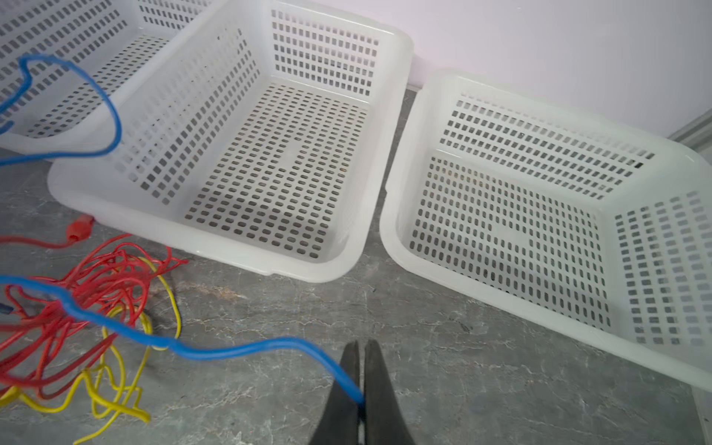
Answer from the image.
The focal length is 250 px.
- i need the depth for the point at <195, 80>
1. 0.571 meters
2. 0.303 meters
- 2
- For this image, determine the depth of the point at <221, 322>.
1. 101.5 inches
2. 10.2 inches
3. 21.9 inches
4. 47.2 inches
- 2
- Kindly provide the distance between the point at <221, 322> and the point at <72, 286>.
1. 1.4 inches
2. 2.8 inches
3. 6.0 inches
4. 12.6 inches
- 3
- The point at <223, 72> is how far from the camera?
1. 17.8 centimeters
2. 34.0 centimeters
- 2
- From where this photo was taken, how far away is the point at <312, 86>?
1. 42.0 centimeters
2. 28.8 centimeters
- 1
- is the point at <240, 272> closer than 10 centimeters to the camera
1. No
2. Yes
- 1
